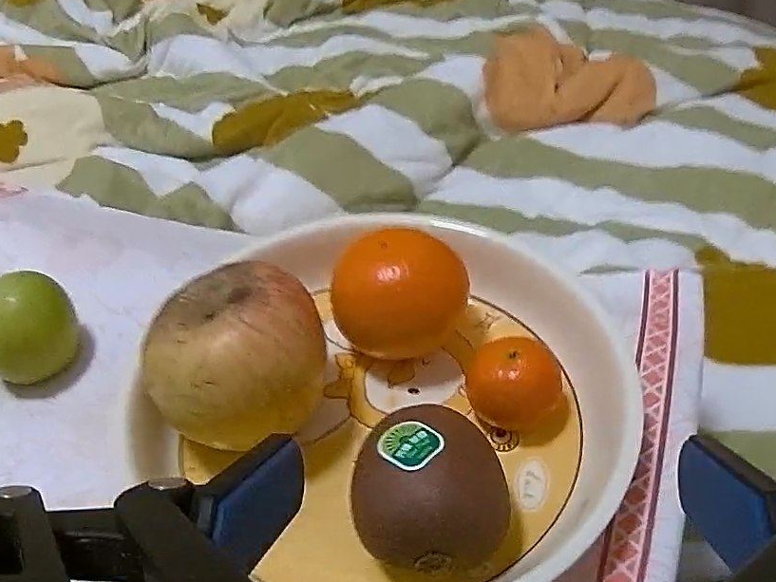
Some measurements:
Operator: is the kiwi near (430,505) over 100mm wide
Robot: no
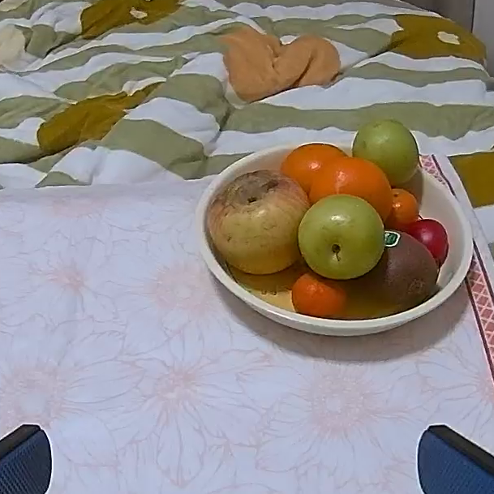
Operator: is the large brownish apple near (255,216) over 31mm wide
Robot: yes
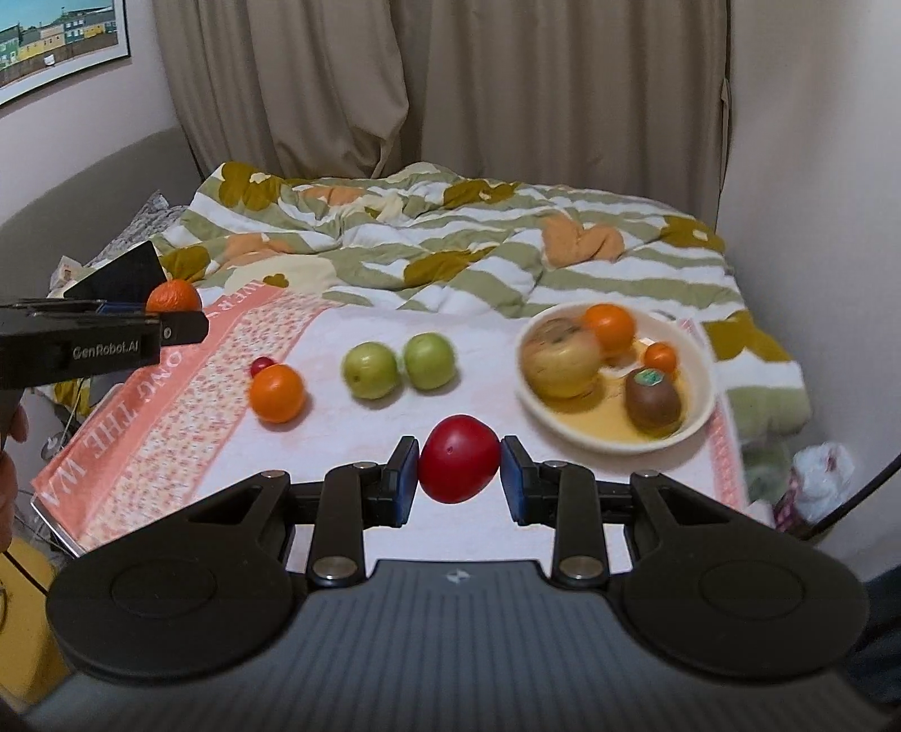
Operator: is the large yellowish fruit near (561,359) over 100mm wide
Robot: no
